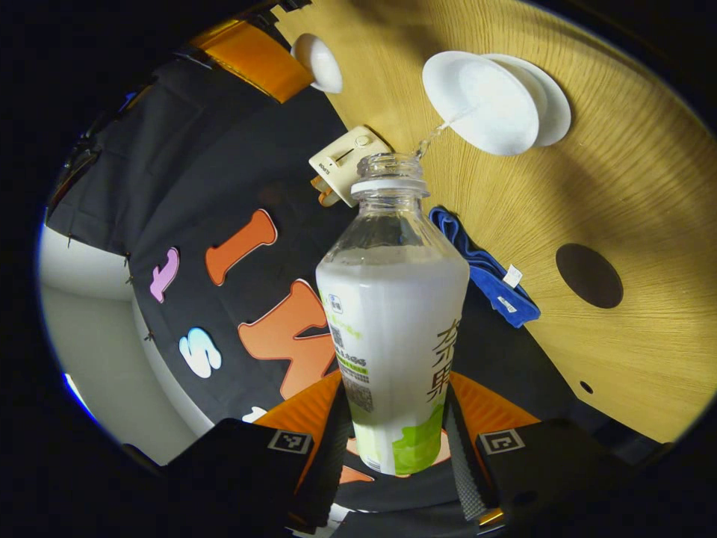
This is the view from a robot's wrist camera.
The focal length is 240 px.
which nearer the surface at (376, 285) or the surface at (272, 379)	the surface at (376, 285)
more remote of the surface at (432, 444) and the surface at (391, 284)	the surface at (432, 444)
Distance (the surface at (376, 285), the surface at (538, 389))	670 millimeters
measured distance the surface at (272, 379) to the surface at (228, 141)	797 millimeters
